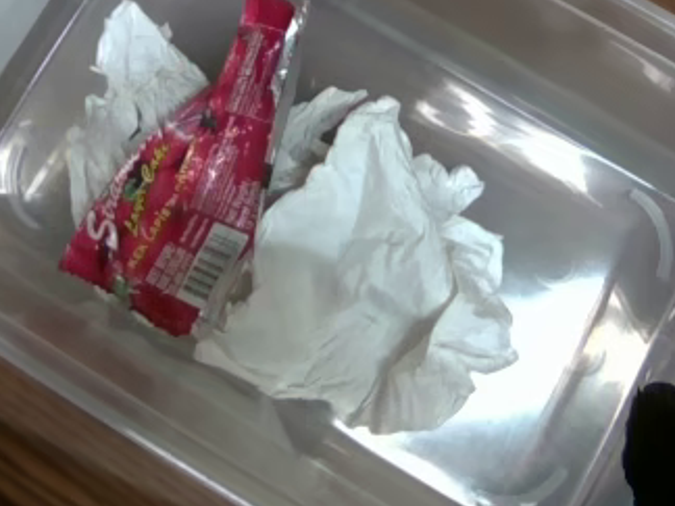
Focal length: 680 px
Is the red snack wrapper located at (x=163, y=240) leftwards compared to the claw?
yep
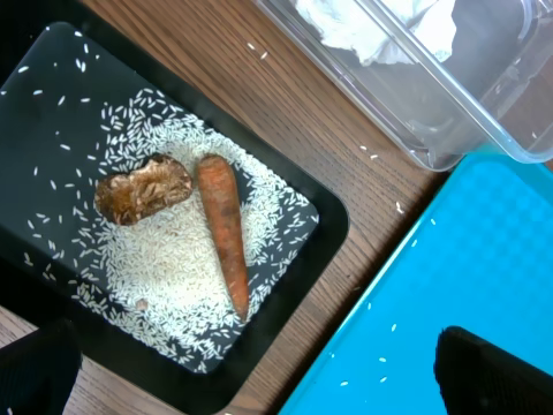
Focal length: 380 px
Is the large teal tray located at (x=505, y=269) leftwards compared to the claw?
nope
